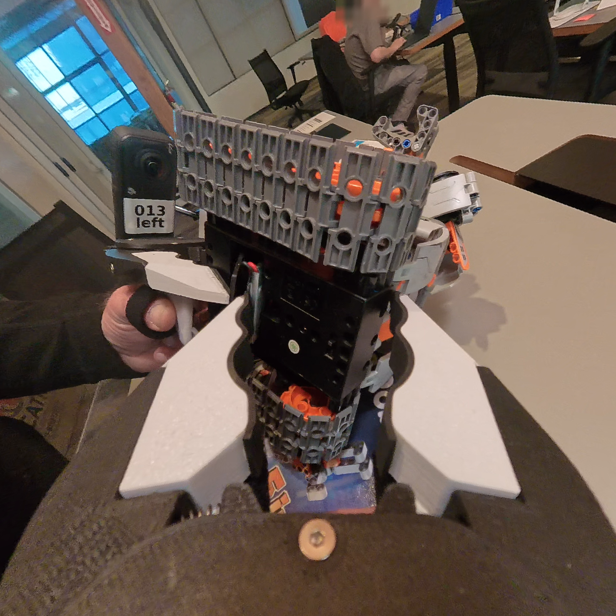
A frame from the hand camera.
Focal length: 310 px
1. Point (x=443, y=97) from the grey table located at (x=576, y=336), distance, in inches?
They're about 160.4 in apart.
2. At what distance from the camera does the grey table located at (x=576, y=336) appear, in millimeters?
228 mm, roughly.
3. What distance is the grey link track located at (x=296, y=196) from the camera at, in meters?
0.111 m.
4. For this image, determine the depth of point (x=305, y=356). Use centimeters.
Approximately 14.4 cm.
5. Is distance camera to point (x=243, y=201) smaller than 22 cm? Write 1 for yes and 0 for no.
1
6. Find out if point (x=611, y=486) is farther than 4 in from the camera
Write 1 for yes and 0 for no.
1
